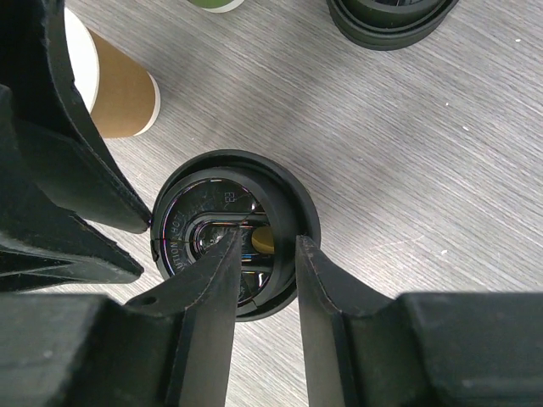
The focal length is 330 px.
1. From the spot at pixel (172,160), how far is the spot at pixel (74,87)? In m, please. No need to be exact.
0.18 m
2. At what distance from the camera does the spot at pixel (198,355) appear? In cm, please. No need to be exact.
6 cm
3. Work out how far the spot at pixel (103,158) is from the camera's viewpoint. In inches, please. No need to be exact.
5 in
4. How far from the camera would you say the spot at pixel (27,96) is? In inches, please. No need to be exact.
4 in
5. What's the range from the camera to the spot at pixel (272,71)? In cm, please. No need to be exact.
26 cm
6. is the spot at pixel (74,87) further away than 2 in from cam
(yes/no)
yes
